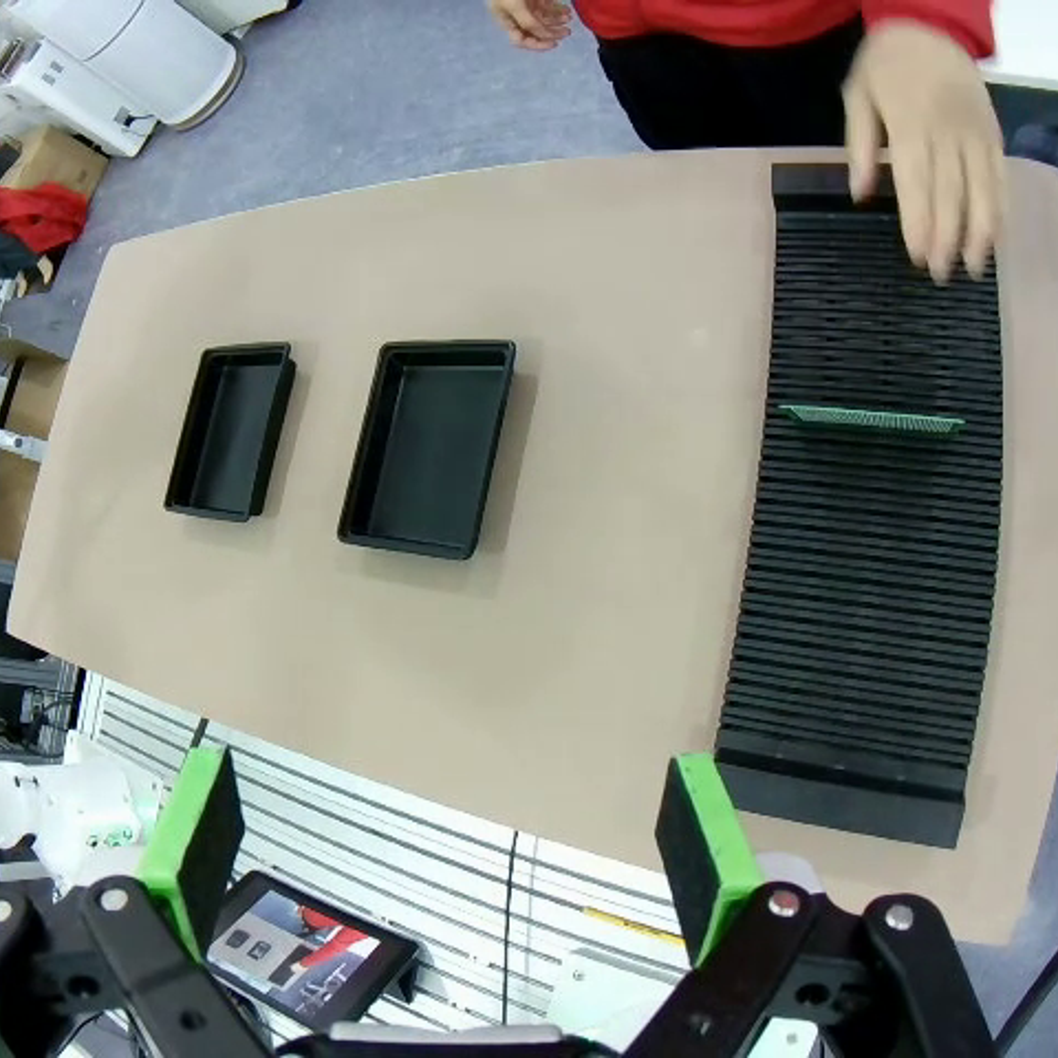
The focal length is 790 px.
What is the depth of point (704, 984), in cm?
7.9
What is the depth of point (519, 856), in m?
0.71
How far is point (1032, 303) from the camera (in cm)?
44.6
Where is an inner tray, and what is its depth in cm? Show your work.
Location: (234, 417)
Edge pixels: (211, 516), (252, 344)
Size in pixels = sqrt((252 - 211)**2 + (516 - 344)**2) = 177 px
Physical size ~ 18.9 cm
Depth = focal length * physical size / size in pixels = 790 * 18.9 / 177 = 84.4 cm
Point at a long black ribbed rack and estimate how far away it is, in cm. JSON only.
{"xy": [847, 726], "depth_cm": 46.2}
